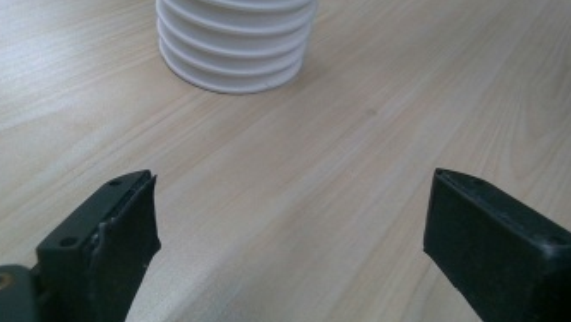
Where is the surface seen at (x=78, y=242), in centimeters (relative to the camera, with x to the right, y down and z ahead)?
(-3.6, 1.4, 6.1)

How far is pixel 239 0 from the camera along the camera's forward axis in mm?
164

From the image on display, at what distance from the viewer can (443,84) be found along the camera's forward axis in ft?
0.823

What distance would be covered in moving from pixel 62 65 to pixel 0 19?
0.058 m

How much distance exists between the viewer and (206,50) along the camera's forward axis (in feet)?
0.595

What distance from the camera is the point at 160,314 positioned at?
0.406 ft

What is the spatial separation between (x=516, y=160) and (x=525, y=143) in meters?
0.019

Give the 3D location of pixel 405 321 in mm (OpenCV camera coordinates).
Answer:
(45, 60, 142)

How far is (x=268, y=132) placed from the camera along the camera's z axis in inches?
7.48

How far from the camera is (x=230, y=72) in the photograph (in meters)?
0.190

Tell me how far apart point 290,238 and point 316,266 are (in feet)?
0.049

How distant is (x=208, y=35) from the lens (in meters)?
0.177

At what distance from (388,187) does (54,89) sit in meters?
0.173

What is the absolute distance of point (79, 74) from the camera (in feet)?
0.620

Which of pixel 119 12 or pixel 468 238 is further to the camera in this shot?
pixel 119 12

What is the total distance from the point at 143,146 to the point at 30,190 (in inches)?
1.94

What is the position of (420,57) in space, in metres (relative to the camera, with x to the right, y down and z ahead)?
(0.093, -0.072, 0.268)

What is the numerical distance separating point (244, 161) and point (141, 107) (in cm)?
6.1

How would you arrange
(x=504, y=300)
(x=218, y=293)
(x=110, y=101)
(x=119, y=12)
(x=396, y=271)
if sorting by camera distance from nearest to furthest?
(x=504, y=300) → (x=218, y=293) → (x=396, y=271) → (x=110, y=101) → (x=119, y=12)

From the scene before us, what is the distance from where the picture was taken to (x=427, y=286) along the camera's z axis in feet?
0.502

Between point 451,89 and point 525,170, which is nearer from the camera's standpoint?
point 525,170

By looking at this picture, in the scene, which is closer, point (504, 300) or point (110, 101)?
point (504, 300)

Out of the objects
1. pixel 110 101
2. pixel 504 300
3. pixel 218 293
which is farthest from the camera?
pixel 110 101
